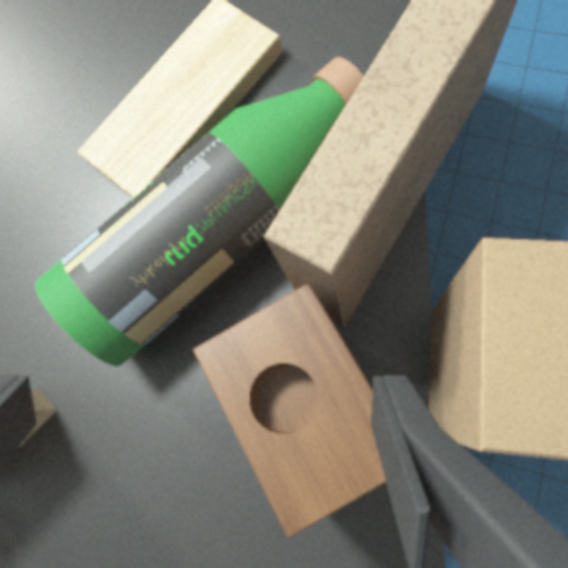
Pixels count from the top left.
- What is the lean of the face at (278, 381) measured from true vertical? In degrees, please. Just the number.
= 89
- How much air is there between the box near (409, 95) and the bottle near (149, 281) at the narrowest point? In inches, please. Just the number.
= 0.5
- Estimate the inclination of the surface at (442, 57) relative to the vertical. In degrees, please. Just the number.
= 90
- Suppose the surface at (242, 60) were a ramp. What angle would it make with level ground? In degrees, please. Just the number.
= 1
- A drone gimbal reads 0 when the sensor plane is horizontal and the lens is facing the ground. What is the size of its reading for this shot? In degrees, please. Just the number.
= 15
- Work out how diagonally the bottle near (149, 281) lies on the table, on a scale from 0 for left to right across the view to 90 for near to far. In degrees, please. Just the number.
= 41
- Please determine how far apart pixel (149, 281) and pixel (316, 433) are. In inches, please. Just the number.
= 3.8
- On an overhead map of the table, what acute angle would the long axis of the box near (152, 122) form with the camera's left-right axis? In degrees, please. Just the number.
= 50
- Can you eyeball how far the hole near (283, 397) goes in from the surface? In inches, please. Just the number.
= 0.5
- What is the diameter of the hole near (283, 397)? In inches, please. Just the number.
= 0.9
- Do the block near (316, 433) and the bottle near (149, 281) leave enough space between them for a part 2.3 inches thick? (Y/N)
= N
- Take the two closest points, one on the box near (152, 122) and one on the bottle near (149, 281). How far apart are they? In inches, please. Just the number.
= 0.5
